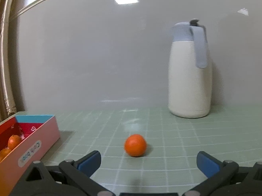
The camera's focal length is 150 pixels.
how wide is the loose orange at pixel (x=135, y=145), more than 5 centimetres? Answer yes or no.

no

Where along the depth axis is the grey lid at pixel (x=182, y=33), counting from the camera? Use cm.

32.4

